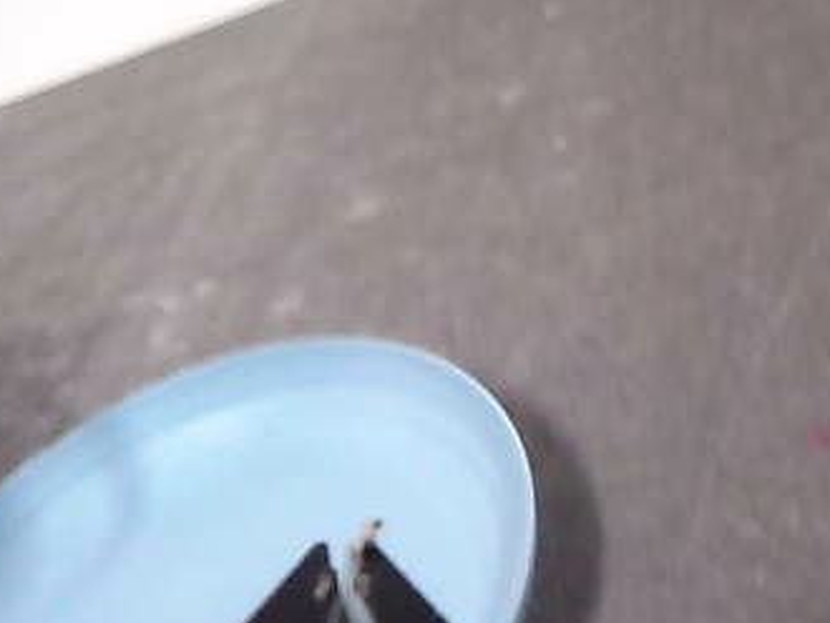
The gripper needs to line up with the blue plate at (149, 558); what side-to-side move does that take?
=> left: 5.9cm
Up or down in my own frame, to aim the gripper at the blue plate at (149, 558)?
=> down
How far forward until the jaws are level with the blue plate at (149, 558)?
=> approx. 18.4cm
